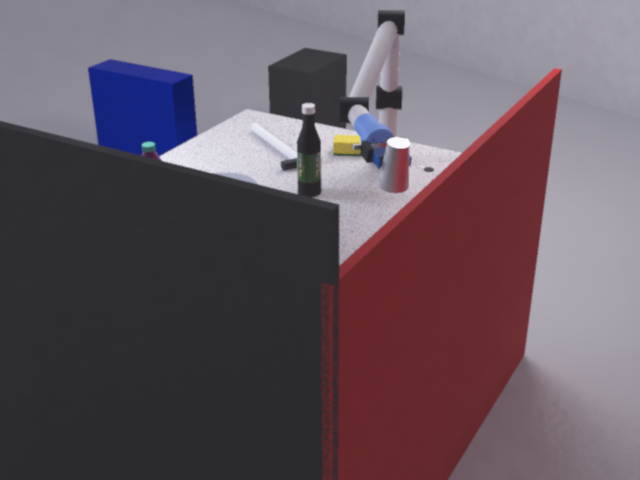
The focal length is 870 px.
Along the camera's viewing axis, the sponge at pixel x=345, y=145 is 2.40 metres out.
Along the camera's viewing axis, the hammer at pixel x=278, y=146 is 2.43 metres out.
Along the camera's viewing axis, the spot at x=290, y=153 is 2.38 metres out.
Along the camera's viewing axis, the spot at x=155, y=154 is 2.07 metres out.
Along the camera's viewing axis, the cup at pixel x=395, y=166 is 1.83 metres out.
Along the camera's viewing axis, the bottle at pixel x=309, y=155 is 2.13 metres out.
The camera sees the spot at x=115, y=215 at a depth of 1.48 metres.
